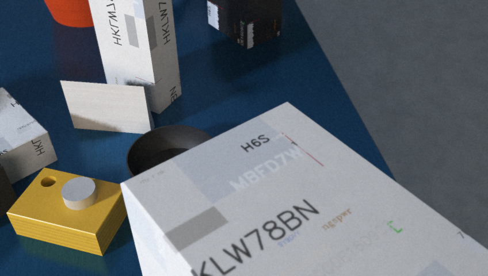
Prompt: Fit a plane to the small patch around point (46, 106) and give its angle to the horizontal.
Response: 0 degrees

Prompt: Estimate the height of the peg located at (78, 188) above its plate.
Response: 1 centimetre

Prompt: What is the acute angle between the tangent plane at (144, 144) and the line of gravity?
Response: 13 degrees

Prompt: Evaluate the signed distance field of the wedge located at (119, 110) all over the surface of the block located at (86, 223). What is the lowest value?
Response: 7 centimetres

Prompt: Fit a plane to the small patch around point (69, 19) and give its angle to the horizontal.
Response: 78 degrees

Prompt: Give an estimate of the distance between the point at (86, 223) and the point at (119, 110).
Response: 12 centimetres

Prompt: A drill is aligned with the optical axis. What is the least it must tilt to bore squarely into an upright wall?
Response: 42 degrees

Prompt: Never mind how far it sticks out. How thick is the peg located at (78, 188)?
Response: 2 centimetres

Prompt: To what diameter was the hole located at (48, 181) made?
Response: 1 centimetre

